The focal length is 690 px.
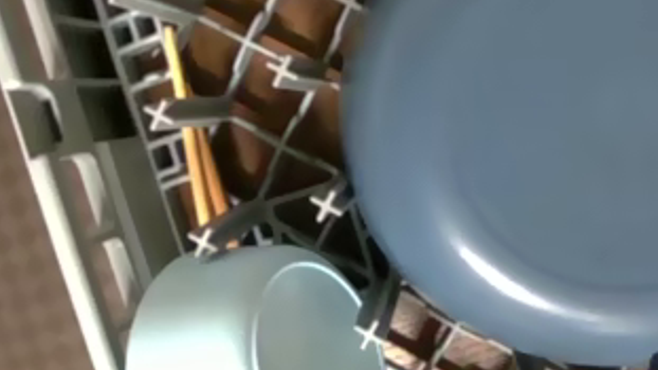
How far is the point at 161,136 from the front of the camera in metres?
0.353

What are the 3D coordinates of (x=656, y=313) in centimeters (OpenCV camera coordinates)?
(11.3, 4.4, 24.3)

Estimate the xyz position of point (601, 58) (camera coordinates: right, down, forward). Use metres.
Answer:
(0.090, -0.042, 0.230)

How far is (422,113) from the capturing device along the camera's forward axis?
9.55 inches

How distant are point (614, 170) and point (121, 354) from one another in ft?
0.667

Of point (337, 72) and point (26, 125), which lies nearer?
point (26, 125)

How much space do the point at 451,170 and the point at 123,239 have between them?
6.04 inches

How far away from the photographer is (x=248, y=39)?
1.078 feet

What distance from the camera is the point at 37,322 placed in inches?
15.31

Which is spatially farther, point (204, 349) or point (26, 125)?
point (26, 125)

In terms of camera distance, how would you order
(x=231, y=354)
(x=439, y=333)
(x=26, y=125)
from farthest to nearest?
(x=439, y=333) > (x=26, y=125) > (x=231, y=354)

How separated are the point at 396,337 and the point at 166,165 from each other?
0.148 metres

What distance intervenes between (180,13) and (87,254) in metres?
0.120

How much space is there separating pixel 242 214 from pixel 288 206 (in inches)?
1.35

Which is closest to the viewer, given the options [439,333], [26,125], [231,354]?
[231,354]

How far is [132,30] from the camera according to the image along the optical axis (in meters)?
0.352

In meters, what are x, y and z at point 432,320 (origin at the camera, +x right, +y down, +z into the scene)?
(0.051, 0.067, 0.348)

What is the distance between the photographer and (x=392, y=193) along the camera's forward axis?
0.254 m

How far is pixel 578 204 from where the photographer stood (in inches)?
9.39

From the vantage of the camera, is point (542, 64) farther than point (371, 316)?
No

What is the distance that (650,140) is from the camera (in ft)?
0.763

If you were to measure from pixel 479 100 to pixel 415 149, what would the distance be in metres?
0.027

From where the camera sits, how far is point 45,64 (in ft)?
0.949
